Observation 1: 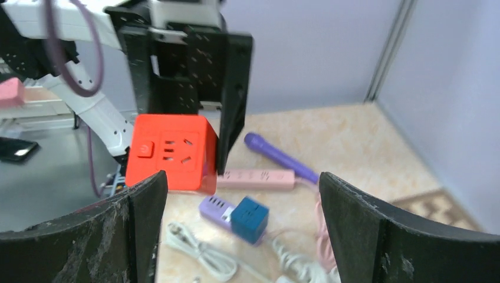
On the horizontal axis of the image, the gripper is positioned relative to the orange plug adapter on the right.
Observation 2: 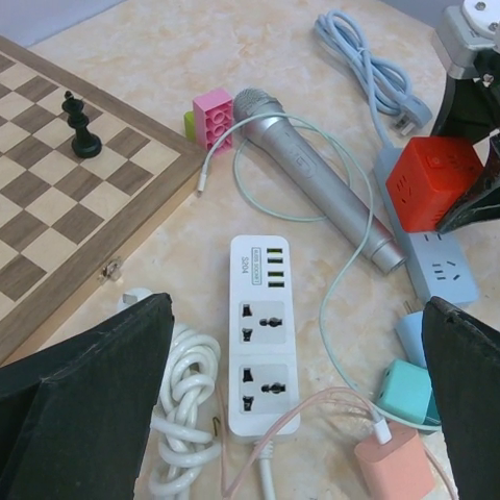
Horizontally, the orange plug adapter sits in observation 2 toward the right.
